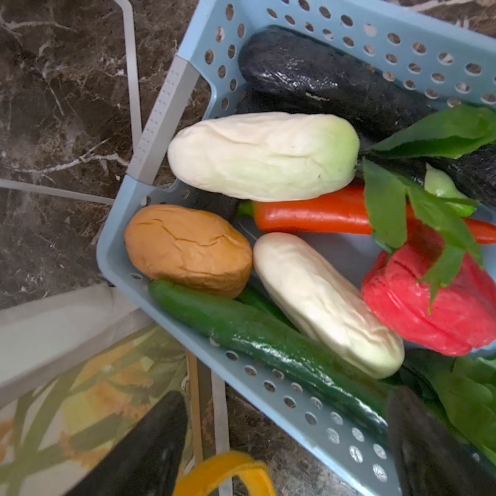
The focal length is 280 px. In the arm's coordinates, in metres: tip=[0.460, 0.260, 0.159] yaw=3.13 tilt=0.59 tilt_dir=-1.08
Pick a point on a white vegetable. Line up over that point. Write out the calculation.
White vegetable: at (324, 300)
Where the gripper would land: (328, 334)
Error right in the image ~ -0.002 m
Error up in the image ~ 0.021 m
Image right, in the arm's axes = (cos(yaw), sin(yaw)) = (cos(3.13), sin(3.13)) = (-1.000, 0.012)
Image up, in the arm's axes = (-sin(yaw), cos(yaw)) = (-0.012, -1.000)
Move = error right * image right + error up * image up = -0.002 * (-1.000, 0.012) + 0.021 * (-0.012, -1.000) = (0.002, -0.021) m
New position = tip + move = (0.460, 0.260) + (0.002, -0.021) = (0.462, 0.239) m
Distance to move = sqrt(0.002**2 + (-0.021)**2) = 0.021 m
Lined up before moving (within 0.02 m)? 0.021 >= 0.02, so no
